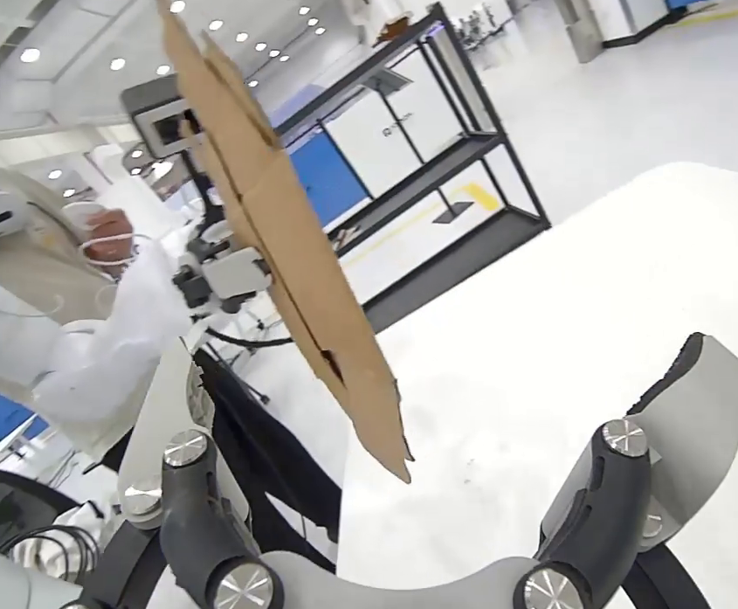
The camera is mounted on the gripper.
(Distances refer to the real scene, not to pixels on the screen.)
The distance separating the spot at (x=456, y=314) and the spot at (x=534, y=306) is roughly 13 centimeters.
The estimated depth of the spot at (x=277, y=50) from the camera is 548 centimeters.
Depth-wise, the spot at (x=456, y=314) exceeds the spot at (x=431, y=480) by 21 centimeters.
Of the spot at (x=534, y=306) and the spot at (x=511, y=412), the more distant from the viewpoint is the spot at (x=534, y=306).
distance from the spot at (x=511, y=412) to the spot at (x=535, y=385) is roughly 4 centimeters
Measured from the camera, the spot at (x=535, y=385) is 41 centimeters away.
